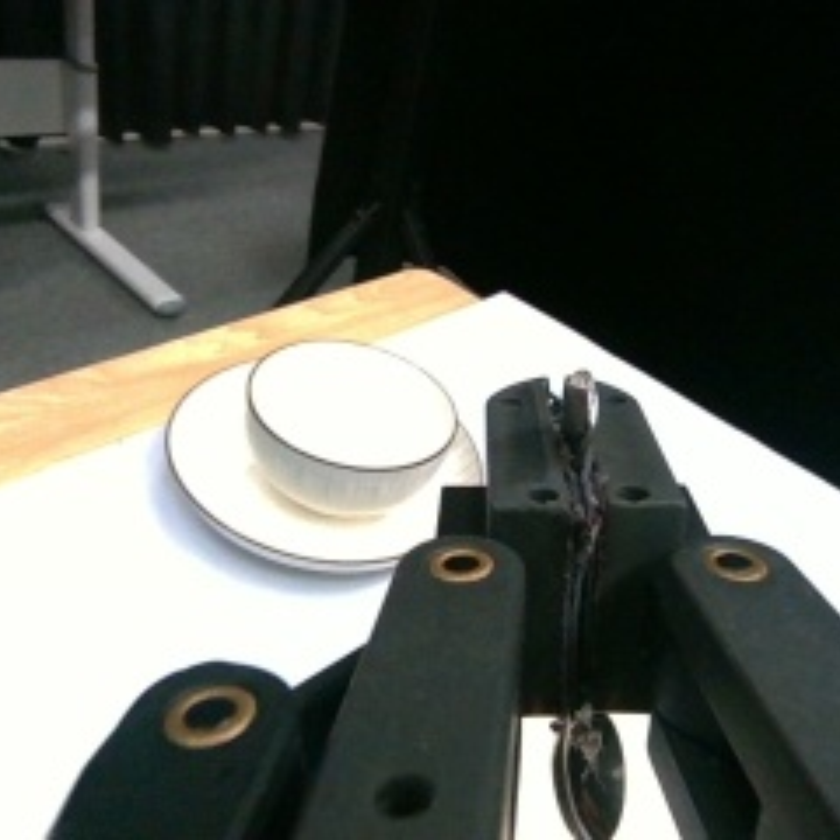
Measure the width of the bowl from the image. I need it in cm. Format: JSON Answer: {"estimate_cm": 11}
How far is the bowl from me, looking through this camera? I need it in cm. Format: JSON Answer: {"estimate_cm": 46}
